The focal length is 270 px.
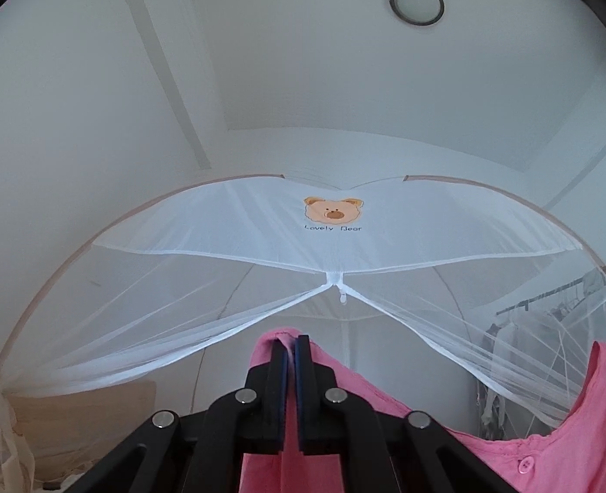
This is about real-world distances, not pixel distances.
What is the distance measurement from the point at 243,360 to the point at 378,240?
42.39 inches

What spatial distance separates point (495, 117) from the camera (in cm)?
162.6

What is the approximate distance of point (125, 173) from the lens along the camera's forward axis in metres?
1.189

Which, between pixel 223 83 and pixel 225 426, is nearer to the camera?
pixel 225 426

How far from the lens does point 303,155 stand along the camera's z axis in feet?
6.277

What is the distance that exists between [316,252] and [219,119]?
6.780 ft

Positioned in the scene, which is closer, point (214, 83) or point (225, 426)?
point (225, 426)

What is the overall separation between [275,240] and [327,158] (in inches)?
57.65

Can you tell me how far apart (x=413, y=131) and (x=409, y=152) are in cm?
25.0

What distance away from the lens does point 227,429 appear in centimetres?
5.7

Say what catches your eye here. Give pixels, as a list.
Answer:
- pink garment (554, 468)
- pink button (524, 465)
- white mosquito net (215, 255)
- round ceiling light (416, 2)

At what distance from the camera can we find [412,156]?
76.05 inches

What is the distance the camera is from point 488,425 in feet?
3.456

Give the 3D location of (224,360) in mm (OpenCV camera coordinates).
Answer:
(-431, 619, 1319)

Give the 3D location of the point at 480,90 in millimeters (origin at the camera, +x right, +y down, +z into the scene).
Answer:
(1403, -1278, 1483)

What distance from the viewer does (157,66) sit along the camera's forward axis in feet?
4.222

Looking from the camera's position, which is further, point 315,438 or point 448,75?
point 448,75

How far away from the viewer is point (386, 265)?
20.36 inches
